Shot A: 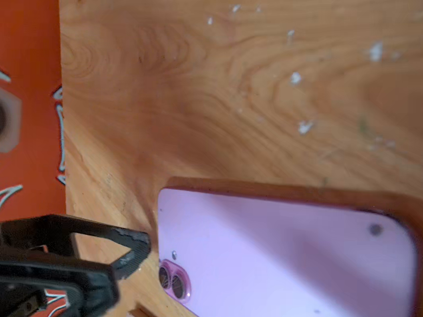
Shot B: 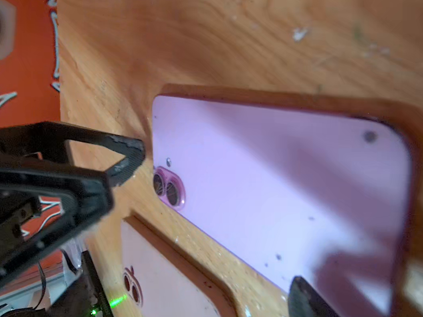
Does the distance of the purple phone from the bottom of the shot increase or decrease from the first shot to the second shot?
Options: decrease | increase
increase
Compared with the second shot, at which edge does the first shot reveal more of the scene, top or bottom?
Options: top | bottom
top
